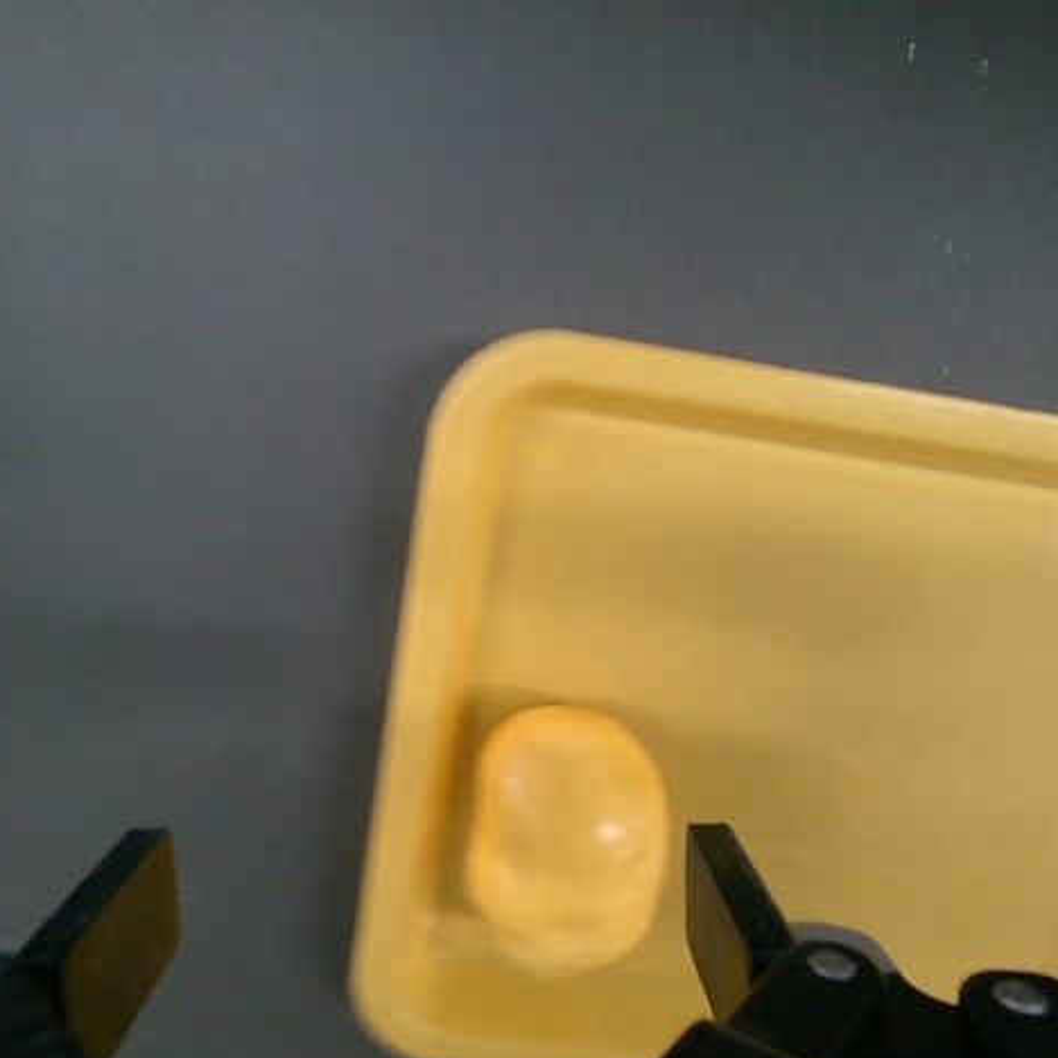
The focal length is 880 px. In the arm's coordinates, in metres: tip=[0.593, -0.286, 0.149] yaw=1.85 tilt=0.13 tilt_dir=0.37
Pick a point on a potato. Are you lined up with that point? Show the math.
Potato: at (564, 839)
Where the gripper would land: (451, 661)
Offset right in the image ≈ 0.034 m
Offset up in the image ≈ -0.049 m
Image right, in the arm's axes = (cos(yaw), sin(yaw)) = (cos(1.85), sin(1.85)) = (-0.276, 0.961)
Image up, in the arm's axes = (-sin(yaw), cos(yaw)) = (-0.961, -0.276)
Move = offset right · image right + offset up · image up = 0.034 · (-0.276, 0.961) + (-0.049) · (-0.961, -0.276) = (0.038, 0.046) m
Goal = tip + move = (0.593, -0.286) + (0.038, 0.046) = (0.631, -0.240) m
Length of the move = √(0.038² + 0.046²) = 0.060 m
Lined up (within 0.02 m)? 0.060 ≥ 0.02, so no
